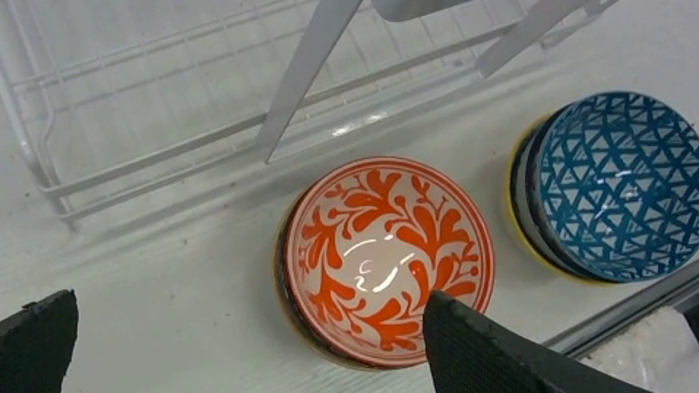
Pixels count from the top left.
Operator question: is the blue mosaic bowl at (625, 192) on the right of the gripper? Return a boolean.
True
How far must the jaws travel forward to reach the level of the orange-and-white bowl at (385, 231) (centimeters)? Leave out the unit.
15.6
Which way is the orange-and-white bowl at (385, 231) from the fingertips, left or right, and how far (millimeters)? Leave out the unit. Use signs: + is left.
-77
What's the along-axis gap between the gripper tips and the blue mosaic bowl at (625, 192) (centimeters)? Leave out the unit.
20.0
